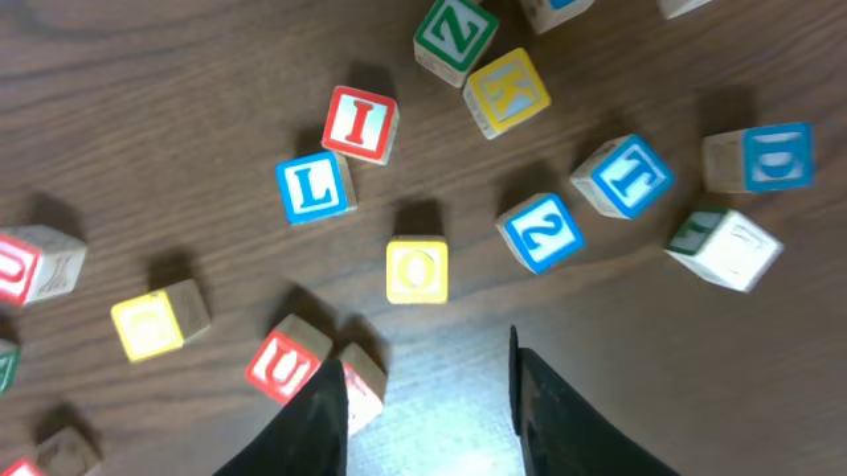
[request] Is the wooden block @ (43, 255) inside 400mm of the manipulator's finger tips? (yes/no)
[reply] Yes
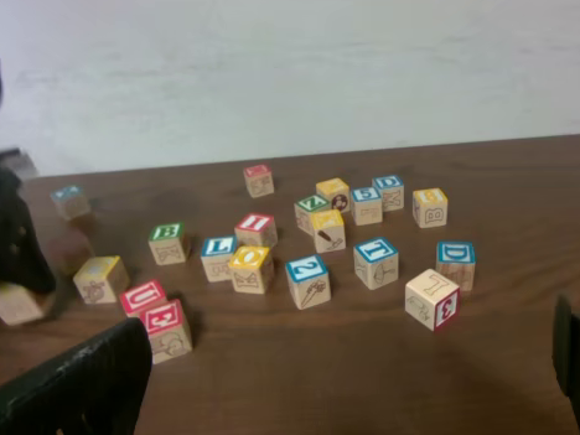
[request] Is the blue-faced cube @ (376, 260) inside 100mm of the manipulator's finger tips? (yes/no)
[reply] No
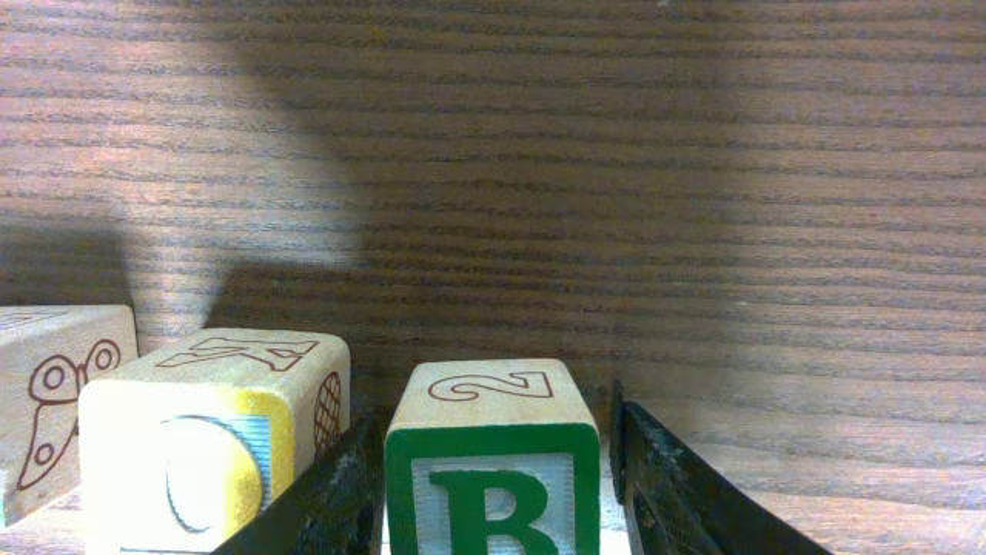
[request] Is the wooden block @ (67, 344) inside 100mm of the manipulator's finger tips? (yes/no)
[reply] Yes
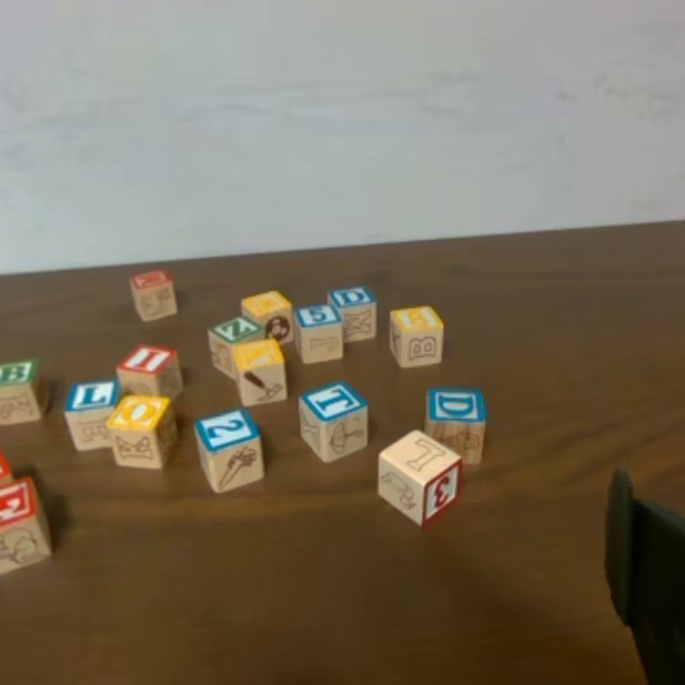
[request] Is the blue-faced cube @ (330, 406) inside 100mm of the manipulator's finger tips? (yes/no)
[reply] No
